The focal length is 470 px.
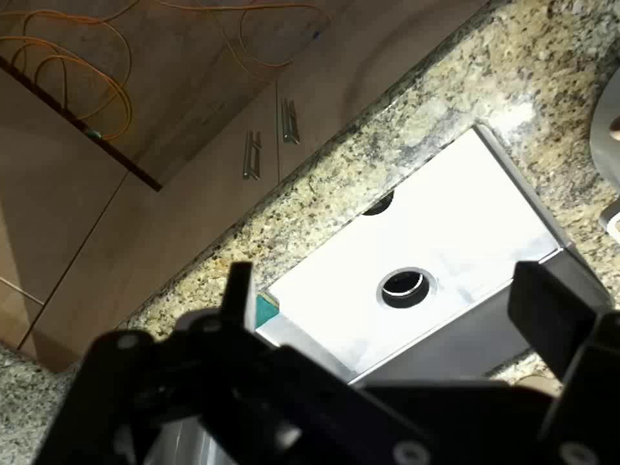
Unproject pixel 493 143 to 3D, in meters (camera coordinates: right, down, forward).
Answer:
(0.236, -0.115, 0.617)

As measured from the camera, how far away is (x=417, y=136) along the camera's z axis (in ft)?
1.798

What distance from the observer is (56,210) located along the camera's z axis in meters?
1.009

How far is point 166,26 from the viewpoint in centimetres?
124.1

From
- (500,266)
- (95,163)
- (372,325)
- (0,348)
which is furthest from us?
(95,163)

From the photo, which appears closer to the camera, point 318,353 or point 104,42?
point 318,353

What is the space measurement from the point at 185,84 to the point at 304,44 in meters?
0.351

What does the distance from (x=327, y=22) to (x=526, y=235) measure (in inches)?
31.05

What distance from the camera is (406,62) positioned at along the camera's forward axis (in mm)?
555

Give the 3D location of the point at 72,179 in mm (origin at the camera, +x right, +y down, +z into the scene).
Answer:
(-569, -128, 1121)

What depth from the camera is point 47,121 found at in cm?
118.7

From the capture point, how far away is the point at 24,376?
0.704m

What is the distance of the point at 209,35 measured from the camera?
126.1cm

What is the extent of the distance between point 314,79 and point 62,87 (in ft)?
2.676

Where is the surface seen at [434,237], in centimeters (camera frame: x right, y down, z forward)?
(21.6, 1.0, 82.6)

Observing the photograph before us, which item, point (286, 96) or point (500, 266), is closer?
point (500, 266)

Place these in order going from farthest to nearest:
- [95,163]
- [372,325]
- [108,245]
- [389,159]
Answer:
[95,163] → [108,245] → [372,325] → [389,159]

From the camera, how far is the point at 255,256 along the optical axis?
0.618 m

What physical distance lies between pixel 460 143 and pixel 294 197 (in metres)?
0.310

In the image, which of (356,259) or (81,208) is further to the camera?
(81,208)

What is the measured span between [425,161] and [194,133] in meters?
0.981

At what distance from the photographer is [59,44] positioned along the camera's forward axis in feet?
4.064

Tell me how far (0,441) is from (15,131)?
0.667m
